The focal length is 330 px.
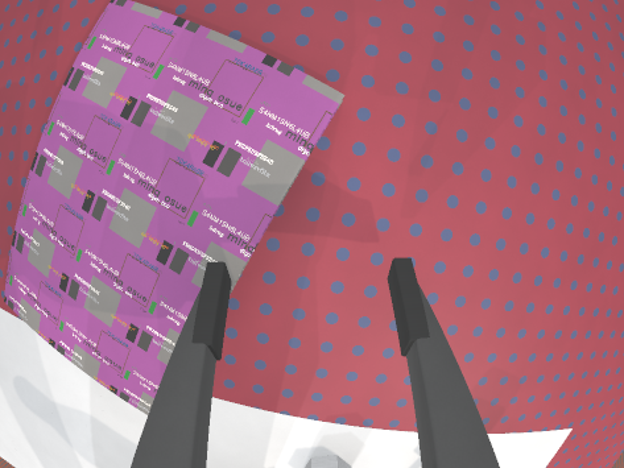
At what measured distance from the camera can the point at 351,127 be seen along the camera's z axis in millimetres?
162

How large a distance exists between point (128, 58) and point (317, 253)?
0.152m

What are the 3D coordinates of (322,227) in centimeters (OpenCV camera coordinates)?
(0.5, -0.3, 17.1)

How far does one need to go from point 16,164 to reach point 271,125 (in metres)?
0.192

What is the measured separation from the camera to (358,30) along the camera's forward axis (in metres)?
0.154

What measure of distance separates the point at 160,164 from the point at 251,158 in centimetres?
4.8

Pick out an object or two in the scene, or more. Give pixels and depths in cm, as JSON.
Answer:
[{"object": "book", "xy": [153, 187], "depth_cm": 15.5}]

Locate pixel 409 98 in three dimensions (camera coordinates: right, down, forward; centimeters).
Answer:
(5.2, -7.2, 15.9)

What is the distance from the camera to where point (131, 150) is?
152mm

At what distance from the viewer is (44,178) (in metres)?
0.154

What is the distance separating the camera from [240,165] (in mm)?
153

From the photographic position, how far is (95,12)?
0.488 feet

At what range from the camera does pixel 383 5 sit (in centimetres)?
15.1

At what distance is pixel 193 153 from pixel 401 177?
10.7cm

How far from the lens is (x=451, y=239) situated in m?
0.171
